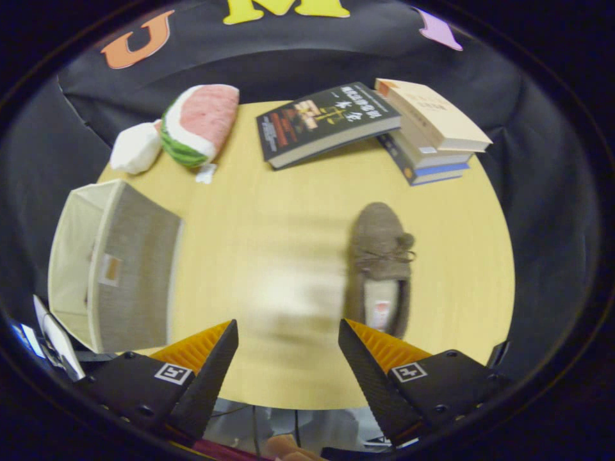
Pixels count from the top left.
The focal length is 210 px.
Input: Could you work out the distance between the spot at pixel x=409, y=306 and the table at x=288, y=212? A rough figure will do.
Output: 251 mm
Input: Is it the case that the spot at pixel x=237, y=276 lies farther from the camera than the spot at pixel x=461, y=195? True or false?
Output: False
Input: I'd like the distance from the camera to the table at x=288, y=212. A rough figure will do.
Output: 348 mm.
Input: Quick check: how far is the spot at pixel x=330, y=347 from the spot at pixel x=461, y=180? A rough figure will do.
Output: About 489 mm.
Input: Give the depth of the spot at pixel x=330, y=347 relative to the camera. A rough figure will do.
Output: Roughly 258 mm from the viewpoint.
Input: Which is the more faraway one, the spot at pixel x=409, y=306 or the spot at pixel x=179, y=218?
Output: The spot at pixel x=179, y=218 is more distant.
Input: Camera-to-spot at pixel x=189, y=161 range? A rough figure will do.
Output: Depth: 326 mm.
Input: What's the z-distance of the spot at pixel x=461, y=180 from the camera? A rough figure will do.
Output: Depth: 375 mm.
